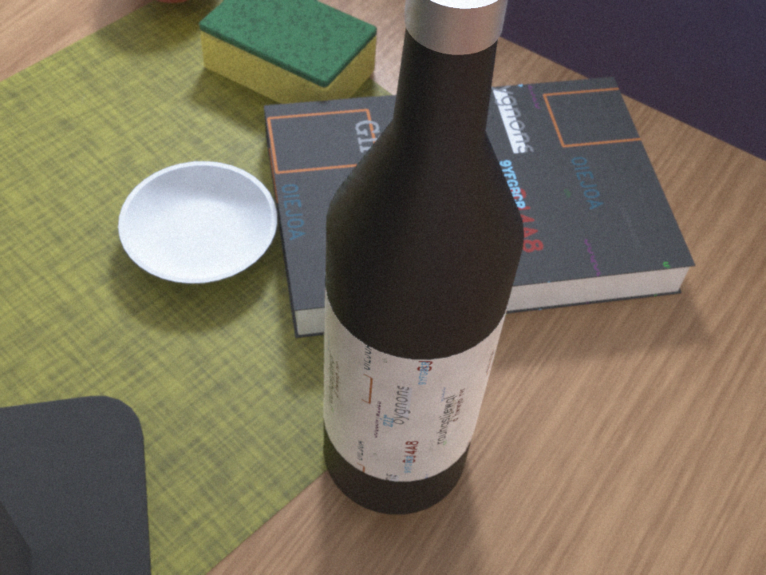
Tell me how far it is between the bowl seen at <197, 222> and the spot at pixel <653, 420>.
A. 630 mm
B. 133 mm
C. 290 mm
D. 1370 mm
C
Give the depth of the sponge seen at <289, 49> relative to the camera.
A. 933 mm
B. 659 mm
B
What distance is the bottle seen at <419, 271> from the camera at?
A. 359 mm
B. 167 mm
A
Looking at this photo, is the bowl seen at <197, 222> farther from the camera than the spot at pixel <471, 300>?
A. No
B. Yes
B
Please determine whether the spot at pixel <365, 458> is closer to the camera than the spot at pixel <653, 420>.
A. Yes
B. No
A
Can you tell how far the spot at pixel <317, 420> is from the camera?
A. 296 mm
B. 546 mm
B
